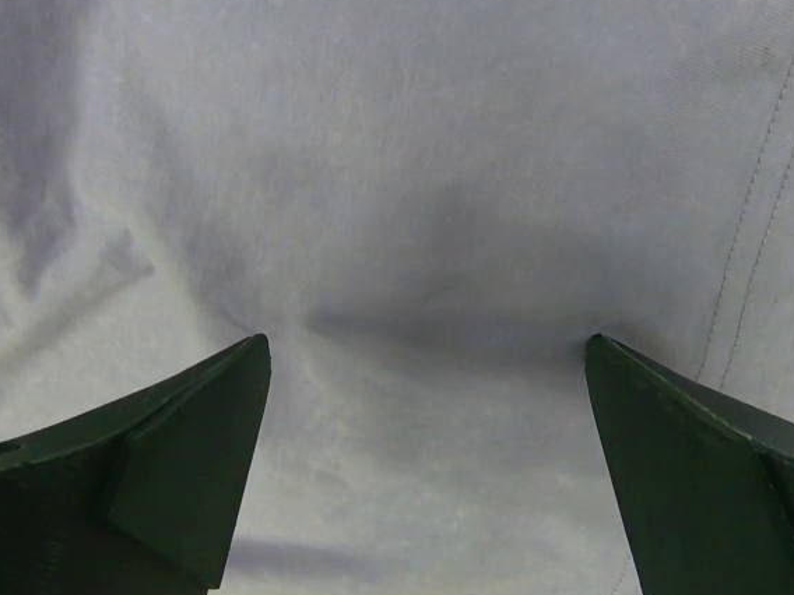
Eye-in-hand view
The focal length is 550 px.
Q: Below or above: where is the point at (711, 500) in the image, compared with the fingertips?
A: below
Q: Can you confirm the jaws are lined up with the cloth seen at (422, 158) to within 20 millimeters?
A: no
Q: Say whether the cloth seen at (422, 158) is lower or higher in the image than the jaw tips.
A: higher
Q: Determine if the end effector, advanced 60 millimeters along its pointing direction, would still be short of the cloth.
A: no
